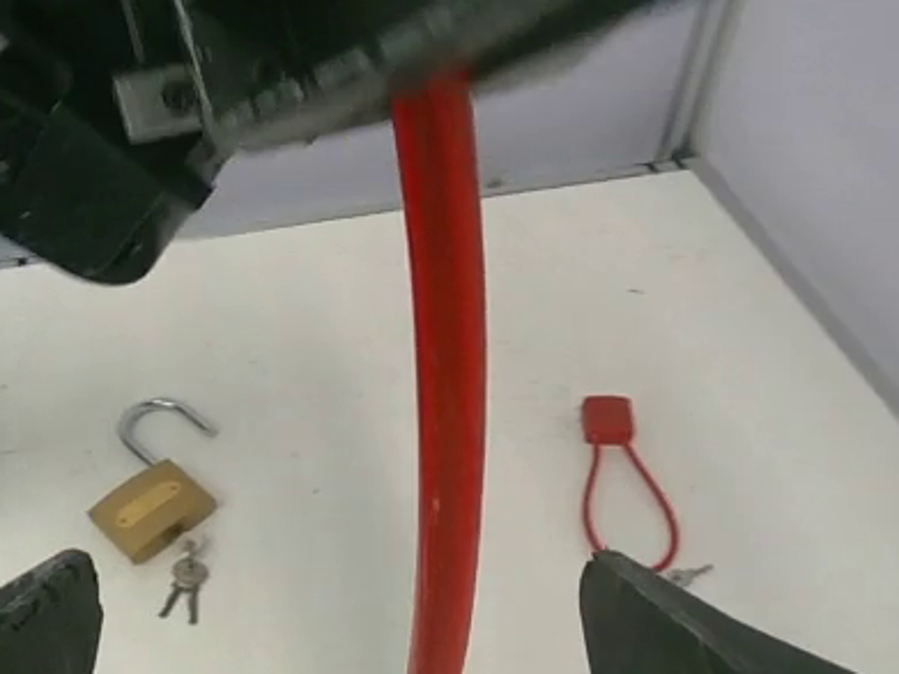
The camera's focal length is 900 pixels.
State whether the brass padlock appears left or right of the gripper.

left

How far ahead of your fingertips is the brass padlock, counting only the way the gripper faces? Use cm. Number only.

26.6

